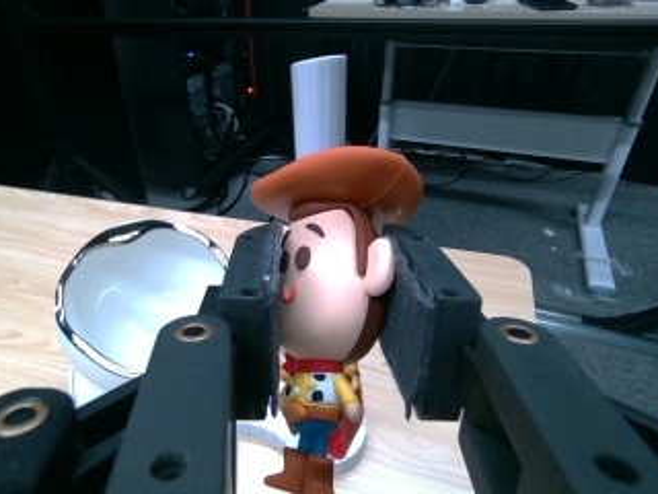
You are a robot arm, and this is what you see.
| pixel x=523, y=202 distance from pixel x=498, y=387 (m) | 1.9 |
| pixel x=354, y=21 observed depth (m) | 1.0 |
| line length pixel x=601, y=81 to pixel x=77, y=108 (m) | 1.8 |
| 3D dist pixel x=354, y=21 to pixel x=85, y=313 (m) | 0.9 |
| camera-nearest of pixel x=498, y=387 and pixel x=77, y=108 | pixel x=498, y=387 |
| measured depth of pixel x=601, y=81 (m) | 1.6 |
